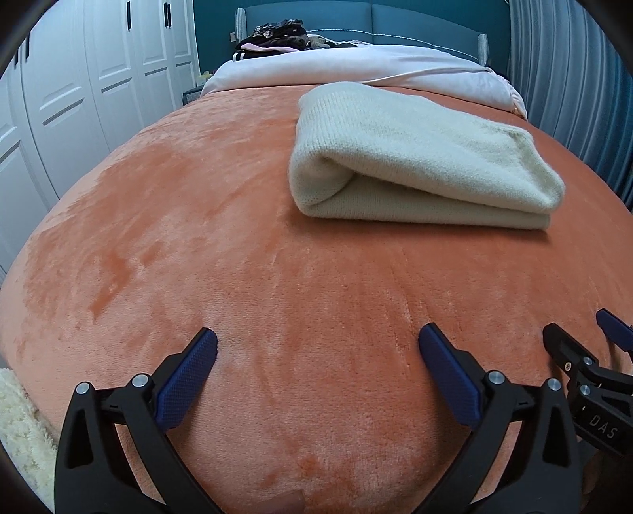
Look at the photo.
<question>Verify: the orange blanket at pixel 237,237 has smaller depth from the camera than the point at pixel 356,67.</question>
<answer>Yes.</answer>
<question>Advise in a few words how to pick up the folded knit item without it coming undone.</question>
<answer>Grip all the layers together, lift gently</answer>
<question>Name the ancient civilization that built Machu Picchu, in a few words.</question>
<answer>The Inca</answer>
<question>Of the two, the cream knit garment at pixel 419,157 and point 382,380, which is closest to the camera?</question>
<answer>point 382,380</answer>
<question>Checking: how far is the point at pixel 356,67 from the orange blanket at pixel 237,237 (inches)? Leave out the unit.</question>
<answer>36.9</answer>
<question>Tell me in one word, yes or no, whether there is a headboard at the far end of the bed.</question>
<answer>Yes</answer>
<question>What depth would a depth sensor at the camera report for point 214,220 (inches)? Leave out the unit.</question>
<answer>6.7</answer>
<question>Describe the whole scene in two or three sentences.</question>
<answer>A bedroom is seen through a wide-angle lens, with a bed draped in a plush orange cover and a folded cream knit item lying on top. White bedding and a dark pile of fabric sit near the blue headboard, with white wardrobe doors on the left and a blue curtain on the right. Black gripper fingers with dark blue pads reach in from the bottom of the view.</answer>
